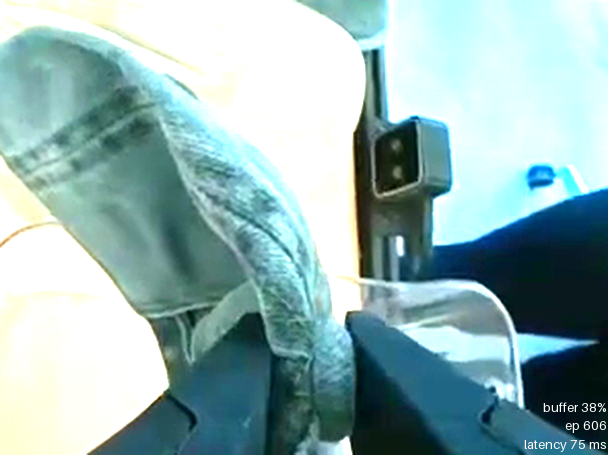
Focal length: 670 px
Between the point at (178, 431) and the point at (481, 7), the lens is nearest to the point at (178, 431).
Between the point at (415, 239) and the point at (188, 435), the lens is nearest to the point at (188, 435).
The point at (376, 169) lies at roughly 44.3 cm from the camera.
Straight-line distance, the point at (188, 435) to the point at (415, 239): 37.6 cm.
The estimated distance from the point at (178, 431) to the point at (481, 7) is 194.6 cm.
